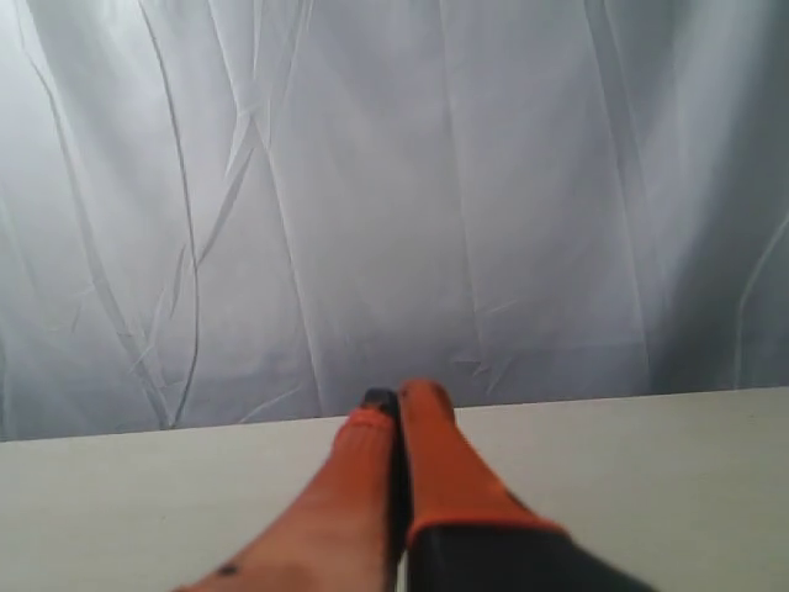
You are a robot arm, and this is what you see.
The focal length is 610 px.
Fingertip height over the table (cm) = 32.7
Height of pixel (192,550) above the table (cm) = 0.0
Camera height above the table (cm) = 39.3
